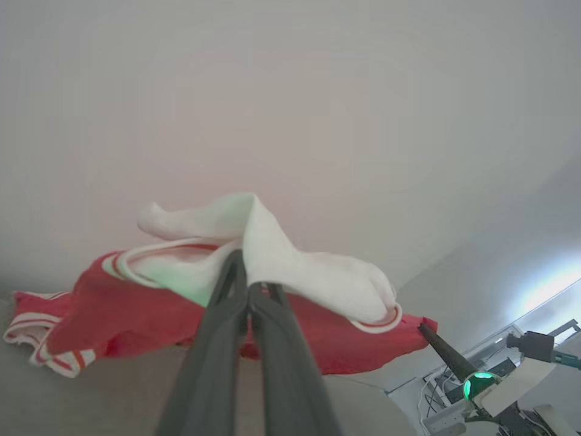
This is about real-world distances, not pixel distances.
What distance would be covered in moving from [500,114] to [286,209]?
0.357 meters

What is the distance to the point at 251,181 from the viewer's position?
1.255 feet

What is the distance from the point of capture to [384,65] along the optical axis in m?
0.361

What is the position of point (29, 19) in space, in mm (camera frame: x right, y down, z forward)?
(-217, -168, 218)

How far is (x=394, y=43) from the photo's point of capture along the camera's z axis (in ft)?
1.146

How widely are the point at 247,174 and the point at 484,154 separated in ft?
1.300

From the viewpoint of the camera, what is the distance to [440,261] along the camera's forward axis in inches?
25.53

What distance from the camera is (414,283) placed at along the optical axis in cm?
65.9

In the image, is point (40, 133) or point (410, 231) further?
point (410, 231)

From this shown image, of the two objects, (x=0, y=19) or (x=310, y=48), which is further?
(x=310, y=48)

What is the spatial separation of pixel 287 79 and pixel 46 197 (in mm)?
299

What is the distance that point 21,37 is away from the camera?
0.728 ft

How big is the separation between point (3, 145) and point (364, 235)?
0.499 m

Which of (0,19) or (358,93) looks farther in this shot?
(358,93)

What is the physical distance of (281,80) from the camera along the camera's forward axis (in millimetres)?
325

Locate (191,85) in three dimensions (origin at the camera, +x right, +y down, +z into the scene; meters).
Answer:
(-0.100, -0.136, 0.295)

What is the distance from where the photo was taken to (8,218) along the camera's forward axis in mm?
291

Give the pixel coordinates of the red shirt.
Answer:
[126,315]
